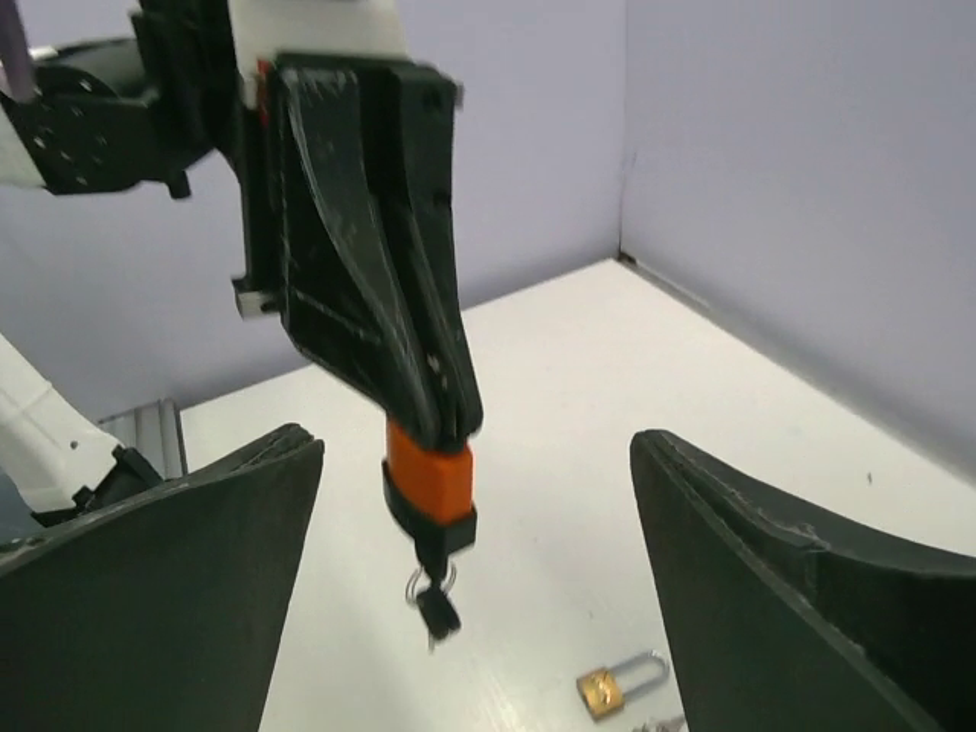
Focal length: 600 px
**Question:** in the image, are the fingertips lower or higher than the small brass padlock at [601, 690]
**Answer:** Higher.

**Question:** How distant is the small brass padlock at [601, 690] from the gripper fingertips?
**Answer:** 40.0 cm.

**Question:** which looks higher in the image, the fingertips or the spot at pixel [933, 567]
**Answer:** The fingertips.

